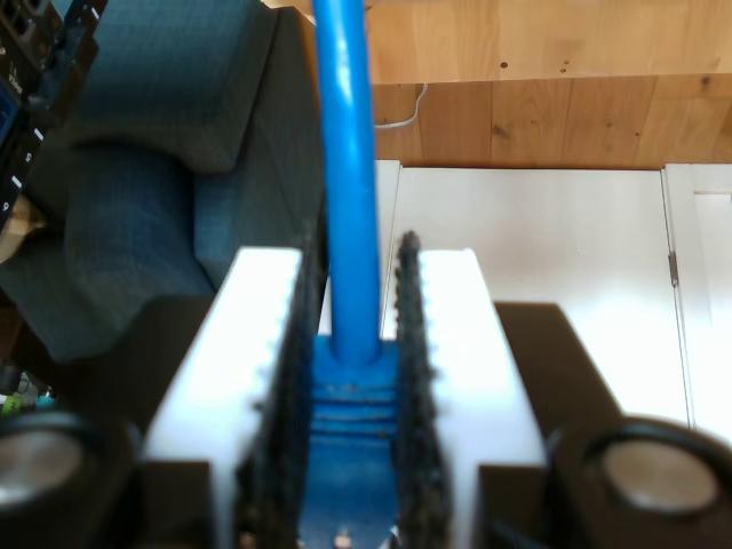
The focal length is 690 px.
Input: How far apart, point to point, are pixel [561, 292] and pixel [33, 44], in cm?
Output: 150.2 cm
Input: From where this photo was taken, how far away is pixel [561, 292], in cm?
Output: 180.2 cm
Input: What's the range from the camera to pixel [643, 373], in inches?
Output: 65.5 in
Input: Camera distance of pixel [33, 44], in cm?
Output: 50.6 cm
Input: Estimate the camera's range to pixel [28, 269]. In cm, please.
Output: 154.7 cm
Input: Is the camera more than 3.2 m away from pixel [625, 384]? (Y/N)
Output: N
